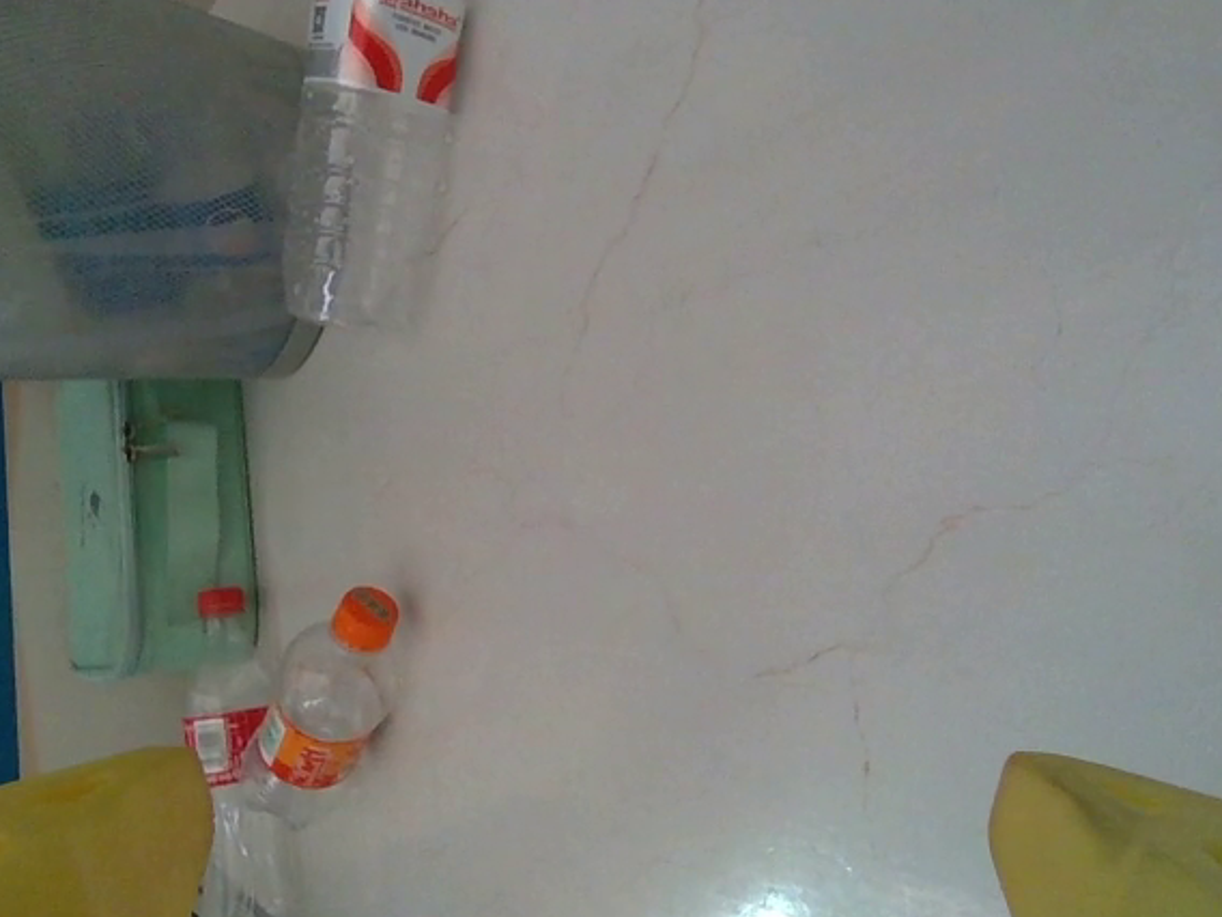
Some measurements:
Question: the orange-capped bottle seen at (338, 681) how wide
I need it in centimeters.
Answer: 5.5

